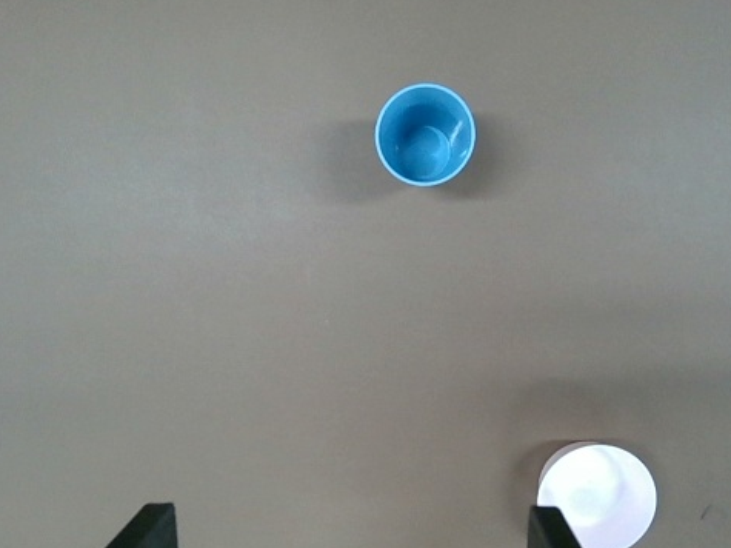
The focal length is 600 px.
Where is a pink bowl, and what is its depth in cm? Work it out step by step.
Location: (596, 496)
Edge pixels: (559, 451), (641, 536)
Apparent span = sqrt((641 - 559)**2 + (536 - 451)**2) = 118 px
Actual span ~ 12.5 cm
Distance from the camera = focal length * actual span / apparent span = 600 * 12.5 / 118 = 63.6 cm
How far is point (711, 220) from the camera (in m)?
0.60
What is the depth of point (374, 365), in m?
0.62
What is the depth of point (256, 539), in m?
0.65
